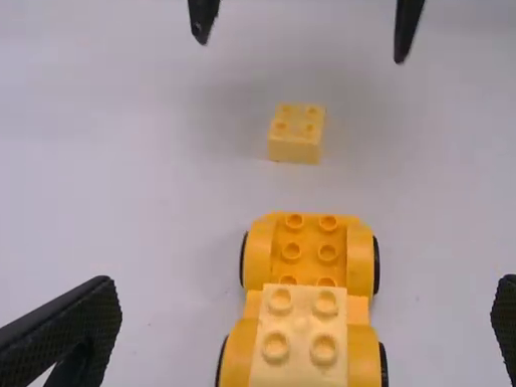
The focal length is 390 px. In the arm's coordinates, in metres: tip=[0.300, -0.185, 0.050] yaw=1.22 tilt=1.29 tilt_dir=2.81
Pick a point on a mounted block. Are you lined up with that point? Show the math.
Mounted block: at (301, 336)
Where the gripper would land if it went straight down: (320, 367)
Error right in the picture ≈ -0.006 m
Error up in the picture ≈ 0.011 m
Picture right, in the arm's axes = (cos(yaw), sin(yaw)) = (cos(1.22), sin(1.22)) = (0.344, 0.939)
Picture up, in the arm's axes = (-sin(yaw), cos(yaw)) = (-0.939, 0.344)
Move = error right × picture right + error up × picture up = -0.006 × (0.344, 0.939) + 0.011 × (-0.939, 0.344) = (-0.012, -0.002) m
Goal = tip + move = (0.300, -0.185) + (-0.012, -0.002) = (0.288, -0.187) m
Distance to move = √((-0.012)² + (-0.002)²) = 0.012 m
Lined up (within 0.02 m)? 0.012 < 0.02, so yes
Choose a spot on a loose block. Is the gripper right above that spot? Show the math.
Loose block: at (296, 148)
Where the gripper would land if it went straight down: (320, 367)
Error right in the picture ≈ -0.012 m
Error up in the picture ≈ 0.133 m
Picture right, in the arm's axes = (cos(yaw), sin(yaw)) = (cos(1.22), sin(1.22)) = (0.344, 0.939)
Picture up, in the arm's axes = (-sin(yaw), cos(yaw)) = (-0.939, 0.344)
Move = error right × picture right + error up × picture up = -0.012 × (0.344, 0.939) + 0.133 × (-0.939, 0.344) = (-0.129, 0.034) m
Goal = tip + move = (0.300, -0.185) + (-0.129, 0.034) = (0.171, -0.151) m
Distance to move = √((-0.129)² + 0.034²) = 0.133 m
Lined up (within 0.02 m)? 0.133 ≥ 0.02, so no
